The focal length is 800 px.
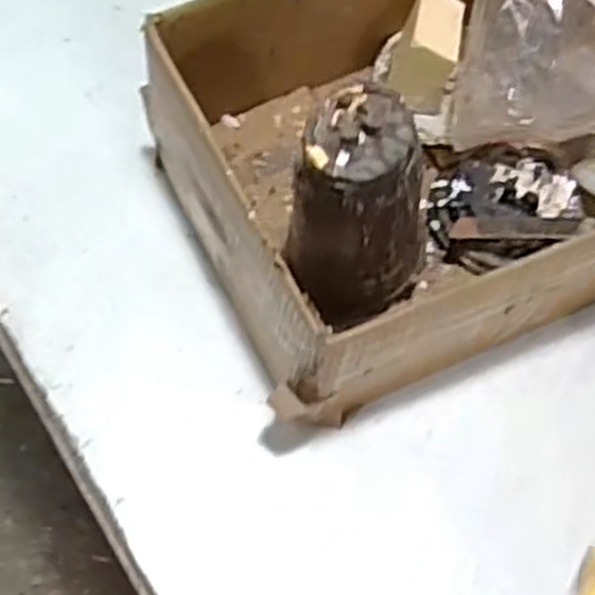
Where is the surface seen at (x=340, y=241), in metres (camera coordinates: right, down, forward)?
(0.023, -0.030, 0.492)

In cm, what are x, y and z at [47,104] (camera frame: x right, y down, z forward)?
(-20.1, -15.0, 64.7)

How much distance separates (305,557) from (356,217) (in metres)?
0.212

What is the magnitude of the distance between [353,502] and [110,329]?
0.686ft

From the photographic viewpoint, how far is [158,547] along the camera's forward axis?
49.4 cm

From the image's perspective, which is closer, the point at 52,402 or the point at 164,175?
the point at 52,402

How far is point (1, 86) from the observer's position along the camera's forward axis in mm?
649

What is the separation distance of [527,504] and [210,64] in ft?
1.202

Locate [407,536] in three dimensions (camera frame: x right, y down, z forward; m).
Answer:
(0.071, 0.156, 0.516)

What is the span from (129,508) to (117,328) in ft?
0.437

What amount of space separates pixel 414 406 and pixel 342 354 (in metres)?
0.126

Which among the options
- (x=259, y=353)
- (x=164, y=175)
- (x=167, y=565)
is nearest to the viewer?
(x=167, y=565)

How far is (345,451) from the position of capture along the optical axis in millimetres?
539

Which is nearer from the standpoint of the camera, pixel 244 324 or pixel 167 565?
pixel 167 565

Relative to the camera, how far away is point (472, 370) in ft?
1.879

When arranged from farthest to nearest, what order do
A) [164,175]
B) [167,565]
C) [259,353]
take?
1. [164,175]
2. [259,353]
3. [167,565]

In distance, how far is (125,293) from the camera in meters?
0.582

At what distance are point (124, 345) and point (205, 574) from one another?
0.173 m

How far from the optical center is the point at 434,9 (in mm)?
614

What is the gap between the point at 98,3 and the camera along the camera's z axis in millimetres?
689

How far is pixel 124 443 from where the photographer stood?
20.72 inches

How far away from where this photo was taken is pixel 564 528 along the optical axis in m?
0.536
